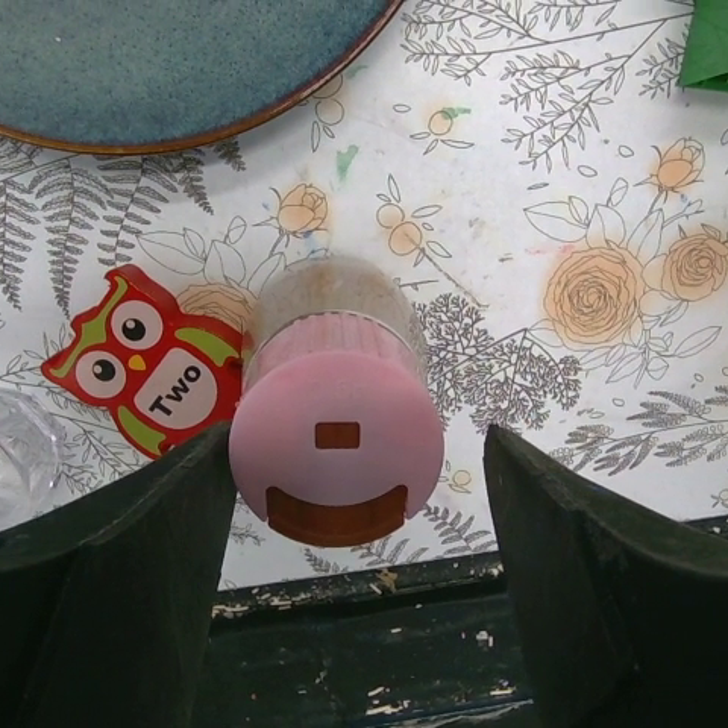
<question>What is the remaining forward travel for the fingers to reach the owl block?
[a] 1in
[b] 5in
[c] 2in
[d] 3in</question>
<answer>c</answer>
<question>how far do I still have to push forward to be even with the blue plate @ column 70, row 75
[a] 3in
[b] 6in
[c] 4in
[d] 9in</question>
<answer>c</answer>
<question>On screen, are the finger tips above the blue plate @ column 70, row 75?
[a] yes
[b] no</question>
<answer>b</answer>
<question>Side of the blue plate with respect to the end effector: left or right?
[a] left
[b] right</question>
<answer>a</answer>
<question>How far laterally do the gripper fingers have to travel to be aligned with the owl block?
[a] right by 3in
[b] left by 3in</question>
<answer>b</answer>
